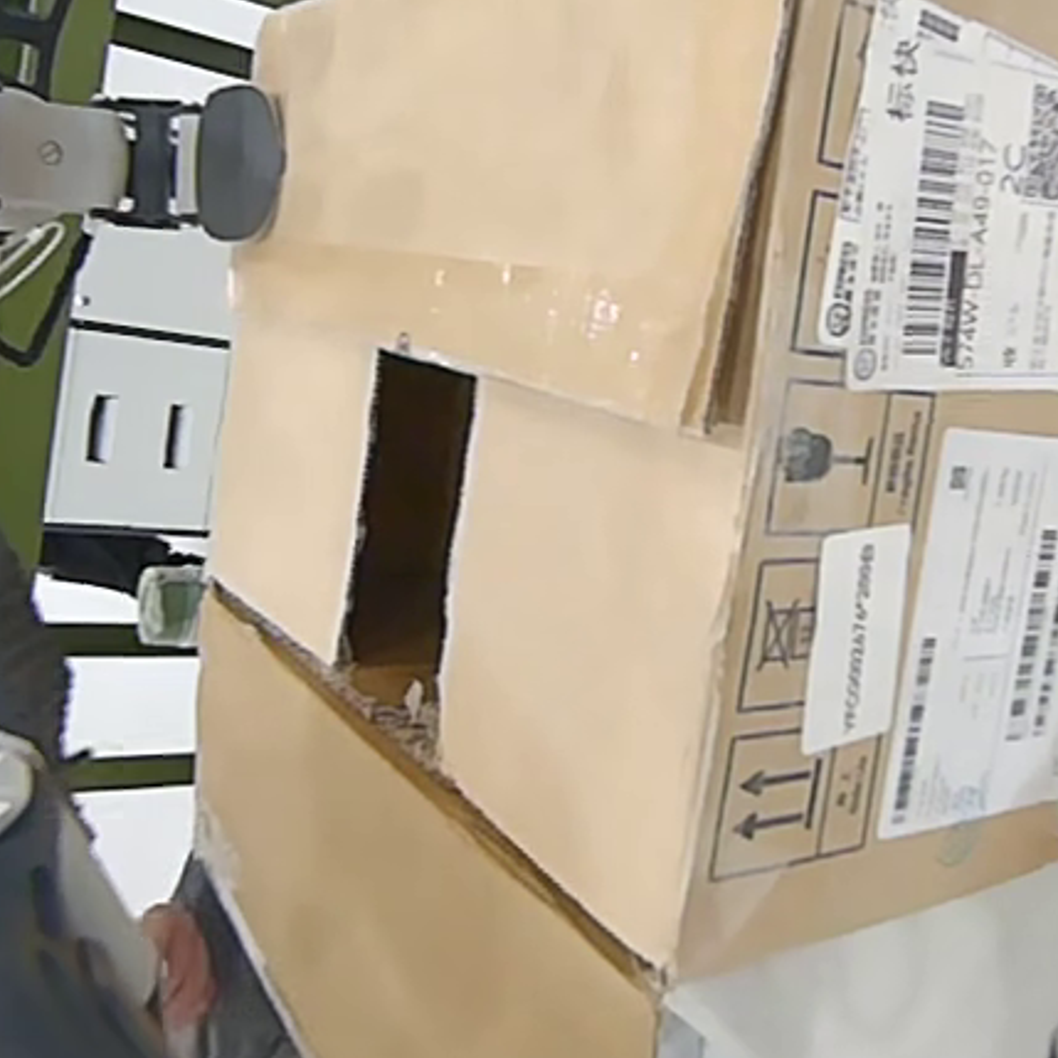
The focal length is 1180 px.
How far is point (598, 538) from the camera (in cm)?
26.5
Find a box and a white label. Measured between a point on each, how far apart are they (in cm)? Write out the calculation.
Box: pixel (713, 277), depth ≈ 23.7 cm
White label: pixel (1032, 521), depth ≈ 29.2 cm
Gap in the image plane ≈ 10.0 cm
Depth gap = 29.2 − 23.7 = 5.5 cm
Distance = √(gap in the image plane² + depth gap²) = √(10.0² + 5.5²) = 11.4 cm
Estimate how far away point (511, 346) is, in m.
0.294
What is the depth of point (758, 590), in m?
0.242
